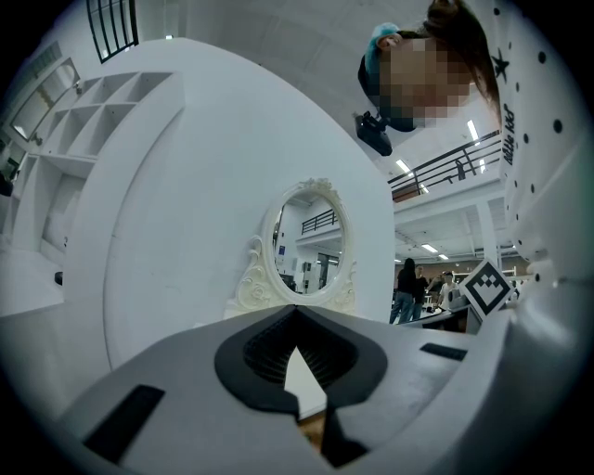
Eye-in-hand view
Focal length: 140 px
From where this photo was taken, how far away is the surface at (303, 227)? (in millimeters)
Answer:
approximately 749 millimeters
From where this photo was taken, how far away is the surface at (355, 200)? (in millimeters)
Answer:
approximately 945 millimeters
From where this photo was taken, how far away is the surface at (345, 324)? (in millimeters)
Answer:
approximately 77 millimeters
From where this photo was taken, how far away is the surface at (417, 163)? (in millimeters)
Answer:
approximately 3812 millimeters
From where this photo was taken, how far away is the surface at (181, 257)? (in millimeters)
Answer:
approximately 487 millimeters
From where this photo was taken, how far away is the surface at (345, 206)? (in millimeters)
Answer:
approximately 886 millimeters
